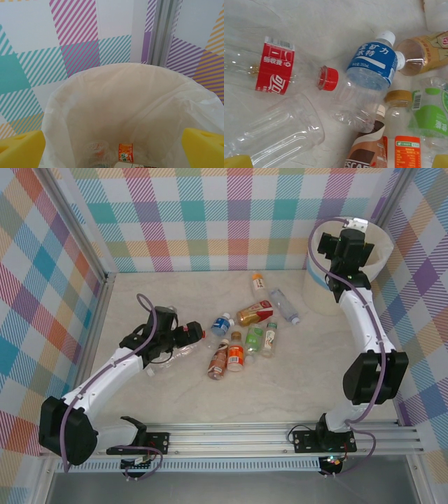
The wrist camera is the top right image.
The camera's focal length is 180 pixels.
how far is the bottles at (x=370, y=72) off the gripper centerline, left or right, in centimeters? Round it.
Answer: Right by 4 cm
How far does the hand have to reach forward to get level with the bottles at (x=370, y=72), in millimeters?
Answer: About 157 mm
